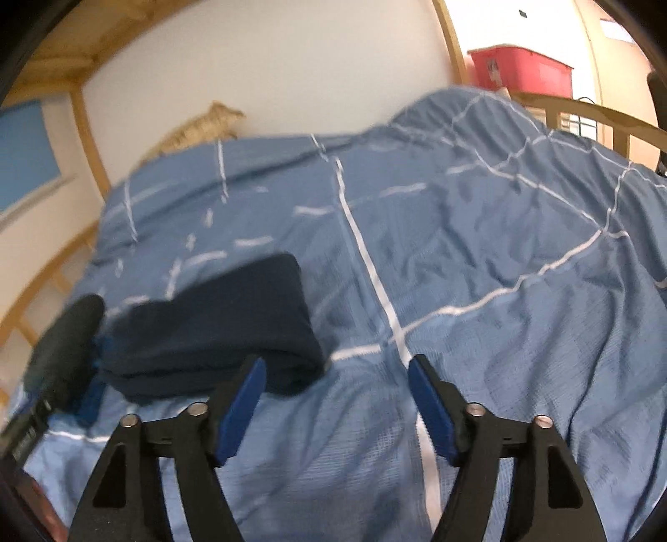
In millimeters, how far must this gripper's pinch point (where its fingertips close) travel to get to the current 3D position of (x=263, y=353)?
84

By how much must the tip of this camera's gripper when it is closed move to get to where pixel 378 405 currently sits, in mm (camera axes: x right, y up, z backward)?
(27, -42, -28)

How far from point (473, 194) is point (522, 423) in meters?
0.37

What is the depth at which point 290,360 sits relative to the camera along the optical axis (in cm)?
18.7

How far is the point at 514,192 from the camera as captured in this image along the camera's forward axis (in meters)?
0.32

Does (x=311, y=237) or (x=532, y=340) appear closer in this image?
(x=532, y=340)

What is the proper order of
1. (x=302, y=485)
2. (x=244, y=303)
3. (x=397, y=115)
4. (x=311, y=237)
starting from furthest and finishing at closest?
(x=397, y=115)
(x=311, y=237)
(x=244, y=303)
(x=302, y=485)

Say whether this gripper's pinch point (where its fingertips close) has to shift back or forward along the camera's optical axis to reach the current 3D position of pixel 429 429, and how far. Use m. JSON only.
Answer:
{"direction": "back", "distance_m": 0.049}

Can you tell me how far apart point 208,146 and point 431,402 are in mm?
881

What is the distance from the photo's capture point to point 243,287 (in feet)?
0.81

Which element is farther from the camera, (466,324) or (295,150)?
(295,150)

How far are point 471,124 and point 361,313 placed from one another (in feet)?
2.38

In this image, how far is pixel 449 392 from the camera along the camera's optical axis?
0.08 m

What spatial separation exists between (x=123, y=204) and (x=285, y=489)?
0.90 metres

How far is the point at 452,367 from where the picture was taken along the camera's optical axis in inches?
6.37

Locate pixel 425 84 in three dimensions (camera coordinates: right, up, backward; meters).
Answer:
(0.409, 0.939, -0.866)

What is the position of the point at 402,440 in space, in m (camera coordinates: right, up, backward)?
(0.040, -0.093, -0.134)

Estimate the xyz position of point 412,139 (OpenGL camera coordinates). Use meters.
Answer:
(0.220, 0.428, -0.635)

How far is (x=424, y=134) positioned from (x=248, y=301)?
2.373 feet

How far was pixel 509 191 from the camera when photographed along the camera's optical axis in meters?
0.33

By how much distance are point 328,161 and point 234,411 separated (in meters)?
0.57

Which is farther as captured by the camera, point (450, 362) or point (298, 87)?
point (298, 87)

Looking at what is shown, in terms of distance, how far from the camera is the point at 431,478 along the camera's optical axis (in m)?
0.11

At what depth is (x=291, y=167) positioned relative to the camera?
729 mm

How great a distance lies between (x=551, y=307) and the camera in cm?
16.4

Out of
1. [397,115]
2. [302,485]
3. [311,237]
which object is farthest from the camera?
[397,115]

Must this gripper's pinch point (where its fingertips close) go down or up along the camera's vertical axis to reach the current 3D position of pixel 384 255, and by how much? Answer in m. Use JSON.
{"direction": "up", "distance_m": 0.074}
